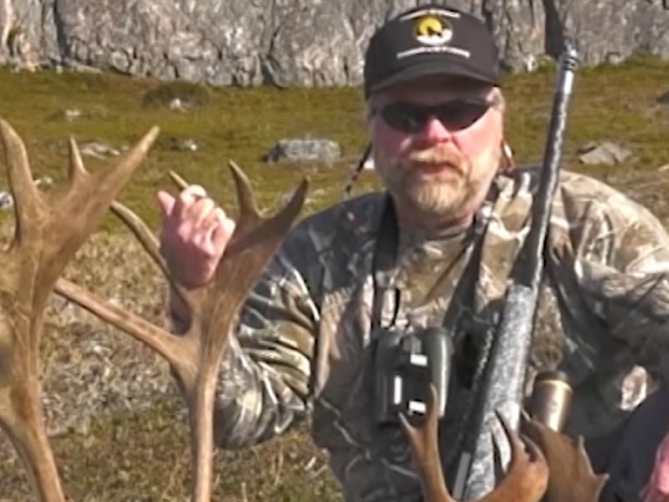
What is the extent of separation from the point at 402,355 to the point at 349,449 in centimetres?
49

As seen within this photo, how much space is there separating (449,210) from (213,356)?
1.30 metres

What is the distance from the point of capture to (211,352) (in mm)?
4323

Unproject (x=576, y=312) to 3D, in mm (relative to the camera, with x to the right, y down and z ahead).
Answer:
(745, 189, 5387)

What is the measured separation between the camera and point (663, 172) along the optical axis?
48739mm

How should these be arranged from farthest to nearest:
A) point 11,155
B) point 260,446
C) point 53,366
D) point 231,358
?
point 53,366, point 260,446, point 231,358, point 11,155

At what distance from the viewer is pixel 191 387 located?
4.28 metres

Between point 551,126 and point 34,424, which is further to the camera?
point 551,126

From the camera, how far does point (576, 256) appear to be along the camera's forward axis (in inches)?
210

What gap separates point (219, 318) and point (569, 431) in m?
1.48

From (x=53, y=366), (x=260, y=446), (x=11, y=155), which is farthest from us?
(x=53, y=366)

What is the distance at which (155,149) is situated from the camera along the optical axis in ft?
197

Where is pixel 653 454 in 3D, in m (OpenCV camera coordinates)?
(0.87, 0.56, 4.78)

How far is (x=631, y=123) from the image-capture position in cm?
6613

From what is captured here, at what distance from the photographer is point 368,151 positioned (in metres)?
5.50

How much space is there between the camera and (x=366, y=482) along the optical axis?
5.58 m

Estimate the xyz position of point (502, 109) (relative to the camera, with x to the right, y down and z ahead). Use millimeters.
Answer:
(533, -446, 5557)

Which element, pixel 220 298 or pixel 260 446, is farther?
pixel 260 446

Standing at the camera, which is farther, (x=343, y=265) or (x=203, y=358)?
(x=343, y=265)

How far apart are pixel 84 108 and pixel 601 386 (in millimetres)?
74693

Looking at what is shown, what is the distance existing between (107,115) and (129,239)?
5417cm

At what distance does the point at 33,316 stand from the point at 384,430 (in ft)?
5.83

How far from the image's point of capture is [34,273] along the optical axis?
13.0ft
